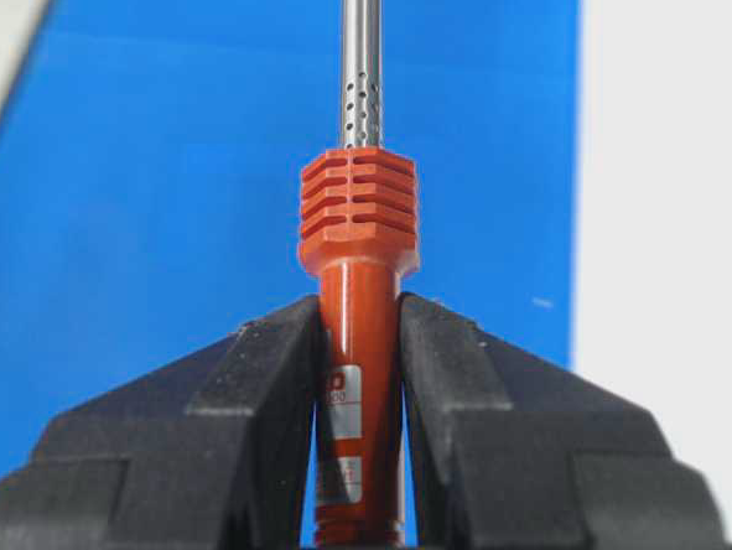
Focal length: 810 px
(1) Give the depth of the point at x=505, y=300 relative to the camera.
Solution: 35.1 cm.
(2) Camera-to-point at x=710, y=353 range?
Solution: 32.2 cm.
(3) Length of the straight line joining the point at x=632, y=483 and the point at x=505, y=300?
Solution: 28.0 cm.
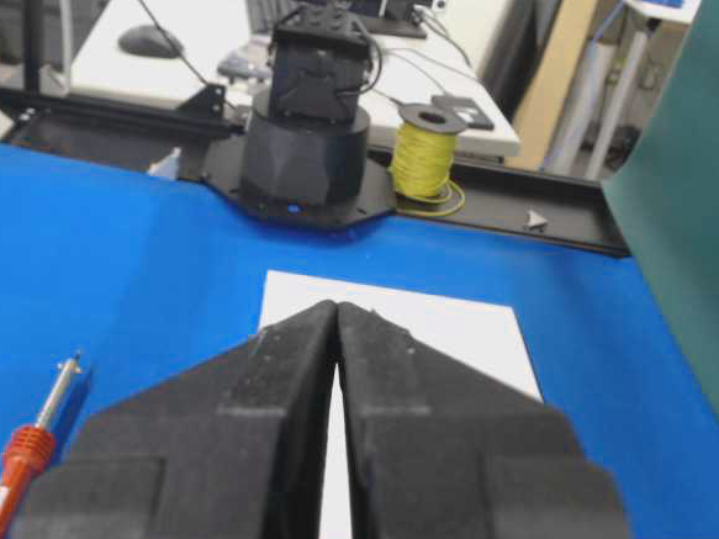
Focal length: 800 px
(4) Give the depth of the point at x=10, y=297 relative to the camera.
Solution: 59.8 cm.
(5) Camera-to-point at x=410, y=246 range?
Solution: 77.1 cm.
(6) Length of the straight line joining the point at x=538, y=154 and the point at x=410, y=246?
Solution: 159.9 cm.
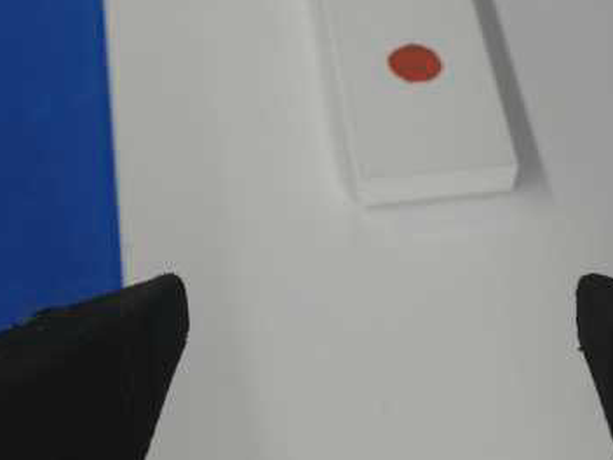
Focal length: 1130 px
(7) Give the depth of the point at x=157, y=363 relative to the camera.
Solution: 14.9 cm.
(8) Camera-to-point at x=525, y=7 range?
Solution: 45.8 cm.
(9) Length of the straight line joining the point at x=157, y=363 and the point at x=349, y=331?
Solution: 23.5 cm.
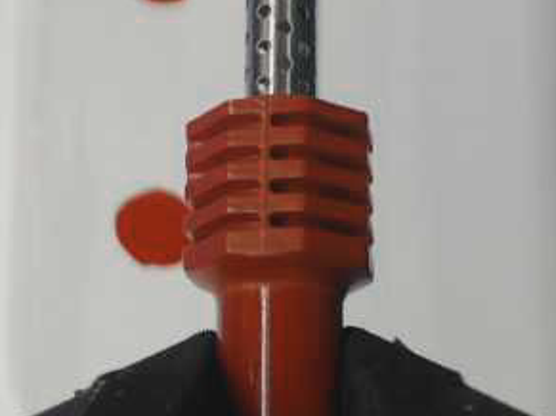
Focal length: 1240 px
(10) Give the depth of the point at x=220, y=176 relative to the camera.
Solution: 15.4 cm.
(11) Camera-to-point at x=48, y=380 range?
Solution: 30.6 cm.
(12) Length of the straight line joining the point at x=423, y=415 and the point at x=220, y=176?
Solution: 5.3 cm.
